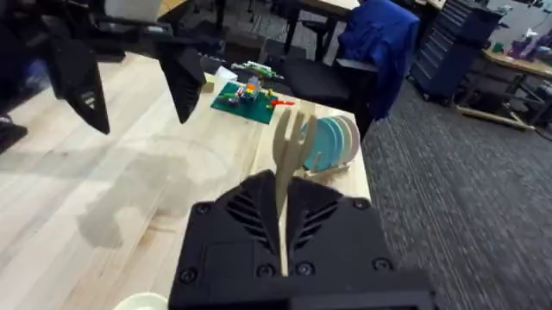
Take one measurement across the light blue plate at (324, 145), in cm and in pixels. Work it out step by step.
True span ~ 9.9 cm
Edge pixels: (316, 169), (330, 125)
Span in the image = sqrt((330 - 316)**2 + (169 - 125)**2) = 46 px
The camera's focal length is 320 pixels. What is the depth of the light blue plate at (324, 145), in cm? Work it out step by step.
Depth = focal length * true span / span in the image = 320 * 9.9 / 46 = 68.9 cm
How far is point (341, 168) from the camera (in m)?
0.726
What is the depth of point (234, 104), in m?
0.841
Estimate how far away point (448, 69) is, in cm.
317.4
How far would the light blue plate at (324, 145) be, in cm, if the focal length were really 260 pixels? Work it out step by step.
Depth = focal length * true span / span in the image = 260 * 9.9 / 46 = 56.0 cm
